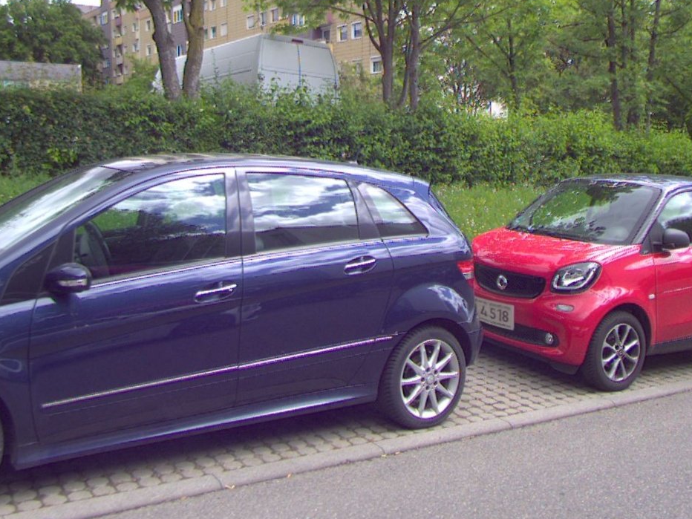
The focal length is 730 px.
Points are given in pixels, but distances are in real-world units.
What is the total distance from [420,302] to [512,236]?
1867mm

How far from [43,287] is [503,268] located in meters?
3.74

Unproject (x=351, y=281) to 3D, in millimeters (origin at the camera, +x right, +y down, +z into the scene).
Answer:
(27, 112, 4177)

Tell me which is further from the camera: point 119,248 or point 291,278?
point 119,248

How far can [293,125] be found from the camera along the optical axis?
11.4 meters

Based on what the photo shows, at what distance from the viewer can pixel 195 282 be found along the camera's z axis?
3.71 m

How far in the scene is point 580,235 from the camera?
5775 millimetres

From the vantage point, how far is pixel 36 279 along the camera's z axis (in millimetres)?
3279

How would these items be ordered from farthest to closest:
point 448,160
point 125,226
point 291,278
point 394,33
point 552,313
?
point 394,33, point 448,160, point 552,313, point 125,226, point 291,278

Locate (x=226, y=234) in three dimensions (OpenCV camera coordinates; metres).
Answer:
(-0.63, -0.12, 3.78)

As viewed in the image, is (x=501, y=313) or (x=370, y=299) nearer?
(x=370, y=299)

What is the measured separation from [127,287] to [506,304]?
3287 millimetres

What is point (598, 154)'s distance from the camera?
16899 mm

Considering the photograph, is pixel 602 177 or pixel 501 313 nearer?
pixel 501 313

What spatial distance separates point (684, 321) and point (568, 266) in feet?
3.40

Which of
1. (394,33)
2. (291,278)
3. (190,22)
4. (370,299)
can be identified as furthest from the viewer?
(394,33)

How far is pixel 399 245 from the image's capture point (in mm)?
4453

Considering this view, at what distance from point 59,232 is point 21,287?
0.38 metres

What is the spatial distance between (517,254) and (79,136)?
6.21 meters

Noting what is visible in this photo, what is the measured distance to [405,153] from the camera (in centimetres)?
1317

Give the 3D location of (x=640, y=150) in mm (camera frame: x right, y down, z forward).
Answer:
(6984, -2516, 17570)

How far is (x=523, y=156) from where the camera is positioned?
15318mm

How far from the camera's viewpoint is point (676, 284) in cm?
583
